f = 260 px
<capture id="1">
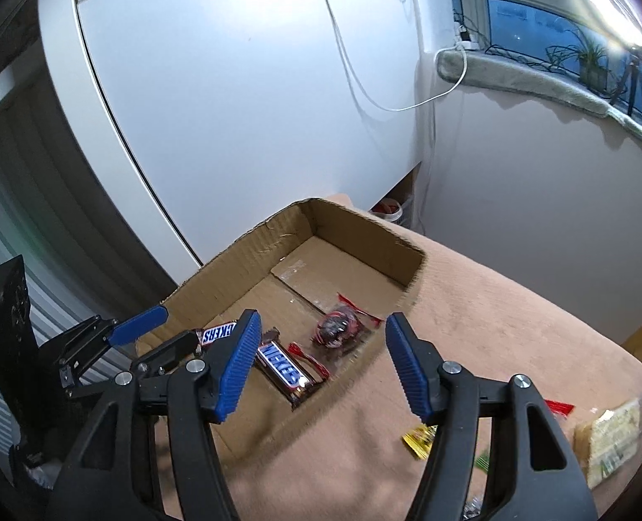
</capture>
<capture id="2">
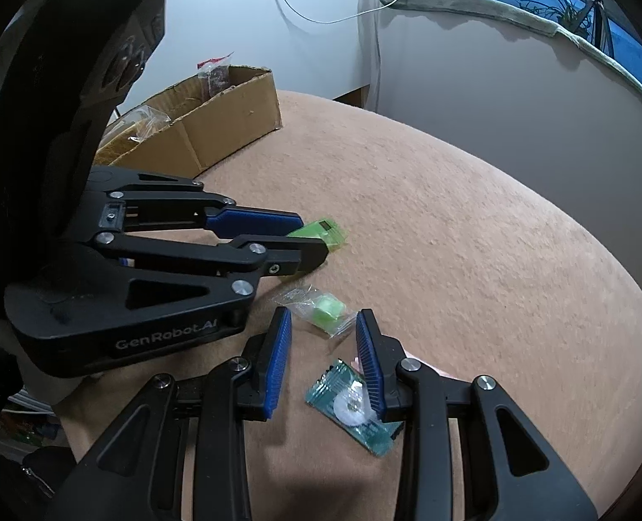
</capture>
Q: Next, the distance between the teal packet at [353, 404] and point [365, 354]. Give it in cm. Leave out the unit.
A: 3.0
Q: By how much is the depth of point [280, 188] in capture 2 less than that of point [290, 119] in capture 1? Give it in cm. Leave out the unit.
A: 11.6
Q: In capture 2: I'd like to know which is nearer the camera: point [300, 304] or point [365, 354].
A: point [365, 354]
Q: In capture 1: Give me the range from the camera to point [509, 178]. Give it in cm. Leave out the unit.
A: 48.9
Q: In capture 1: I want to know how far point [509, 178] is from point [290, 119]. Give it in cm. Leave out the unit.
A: 54.4
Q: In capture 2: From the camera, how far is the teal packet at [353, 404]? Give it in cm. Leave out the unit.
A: 10.1
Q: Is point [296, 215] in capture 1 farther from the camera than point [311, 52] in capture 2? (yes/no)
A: No
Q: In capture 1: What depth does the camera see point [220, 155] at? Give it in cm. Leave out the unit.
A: 25.9
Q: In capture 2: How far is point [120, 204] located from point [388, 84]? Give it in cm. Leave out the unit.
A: 72.9
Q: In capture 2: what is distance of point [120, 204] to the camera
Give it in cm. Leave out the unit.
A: 8.4
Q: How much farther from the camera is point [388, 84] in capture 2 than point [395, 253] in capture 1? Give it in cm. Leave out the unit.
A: 33.3
